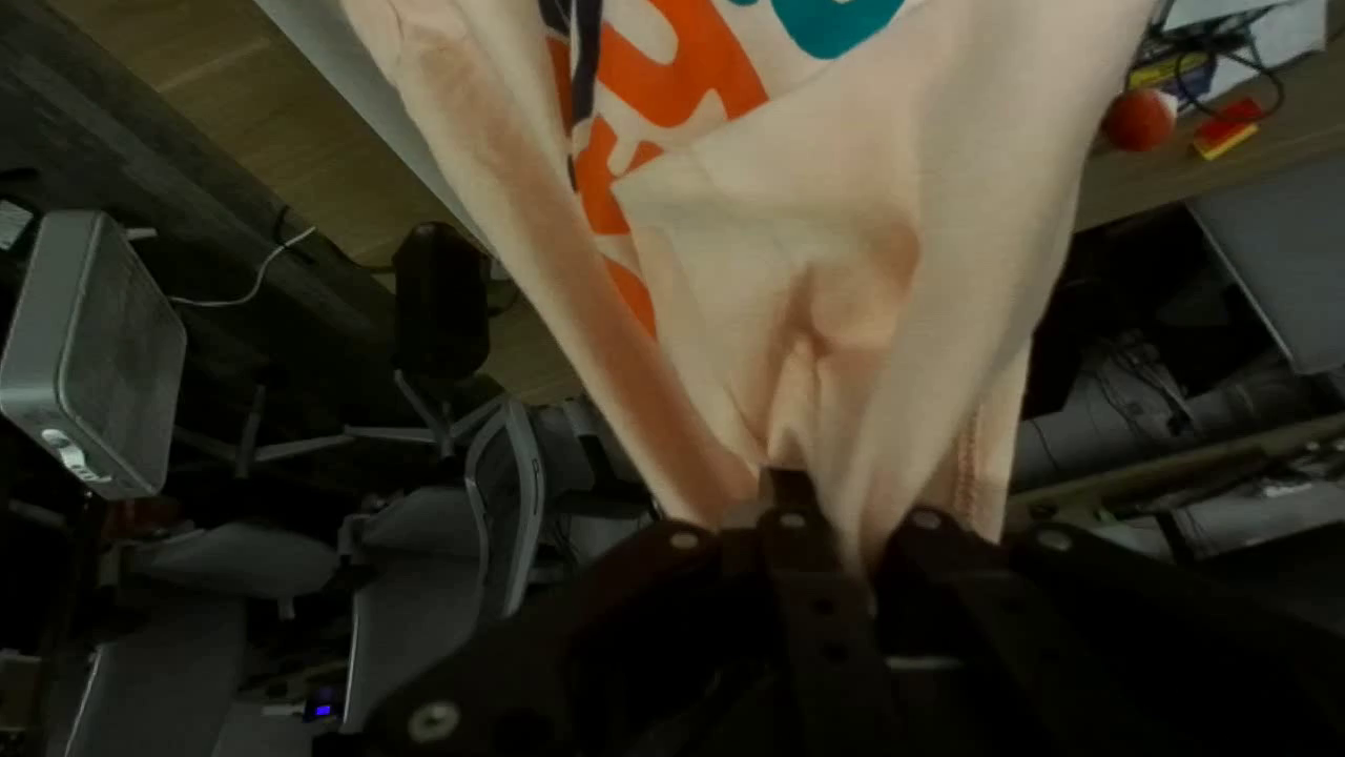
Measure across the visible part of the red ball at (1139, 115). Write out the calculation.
Physical span ~ 7.3 cm
Edges: (1139, 89), (1139, 150)
Apparent span = 150 - 89 = 61 px
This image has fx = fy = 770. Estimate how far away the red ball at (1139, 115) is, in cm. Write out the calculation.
Distance from the camera = focal length * physical span / apparent span = 770 * 7.3 / 61 = 92.1 cm
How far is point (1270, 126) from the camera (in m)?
1.068
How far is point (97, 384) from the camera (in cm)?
166.8
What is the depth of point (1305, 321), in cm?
125.4
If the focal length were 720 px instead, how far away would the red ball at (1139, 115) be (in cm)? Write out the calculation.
Distance from the camera = focal length * physical span / apparent span = 720 * 7.3 / 61 = 86.2 cm
